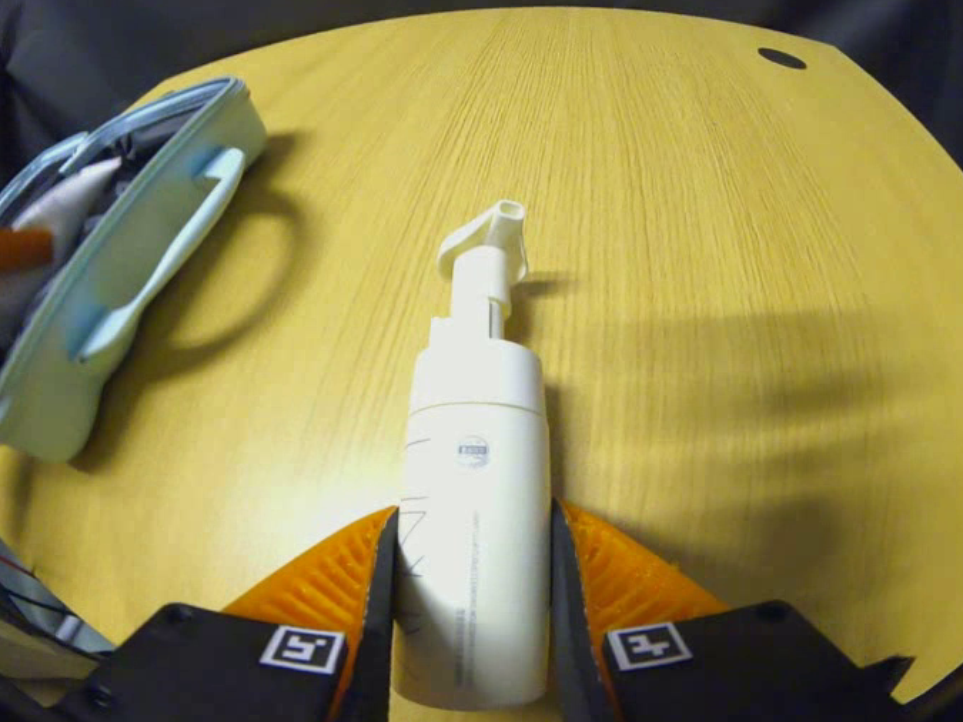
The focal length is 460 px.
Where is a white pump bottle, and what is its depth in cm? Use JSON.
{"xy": [474, 473], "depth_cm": 12.0}
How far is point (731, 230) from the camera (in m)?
0.21
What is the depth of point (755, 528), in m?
0.13
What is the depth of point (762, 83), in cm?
29.2
